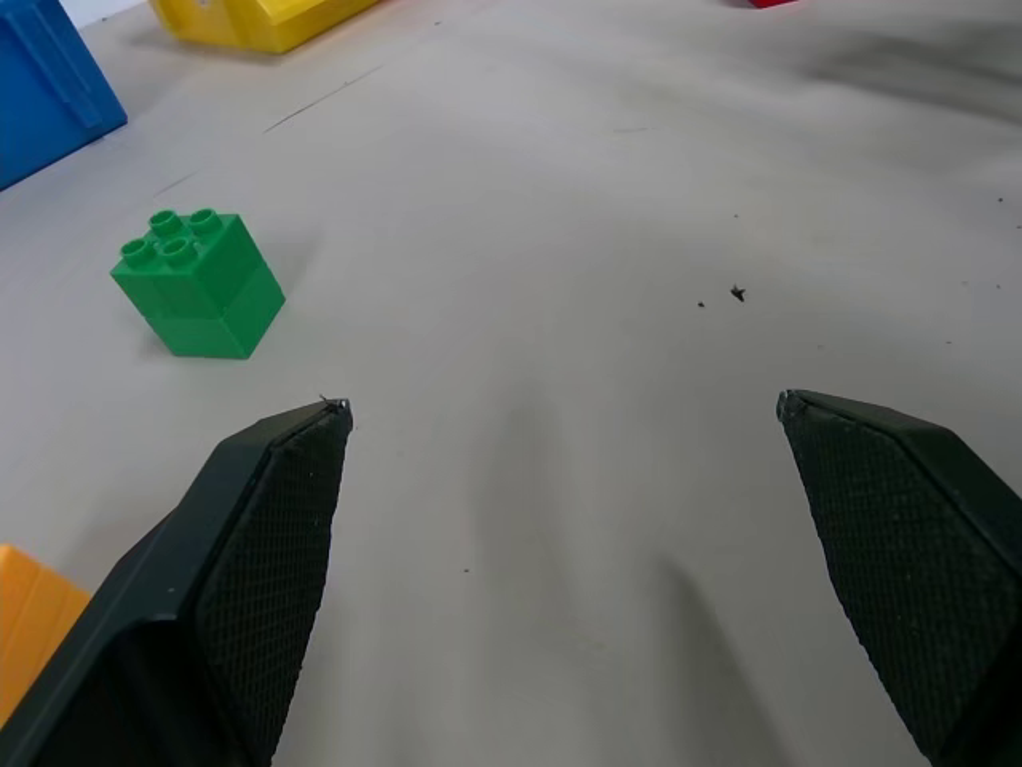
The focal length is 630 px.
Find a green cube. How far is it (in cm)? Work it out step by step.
Location: (197, 275)
Edges: (153, 217), (253, 348)
Apparent span = √((253 − 153)² + (348 − 217)²) = 165 px
Real span ≈ 5.2 cm
Depth = focal length × real span / apparent span = 630 × 5.2 / 165 = 19.9 cm
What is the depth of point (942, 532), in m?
0.06
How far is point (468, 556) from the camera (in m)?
0.14
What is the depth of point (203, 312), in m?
0.20
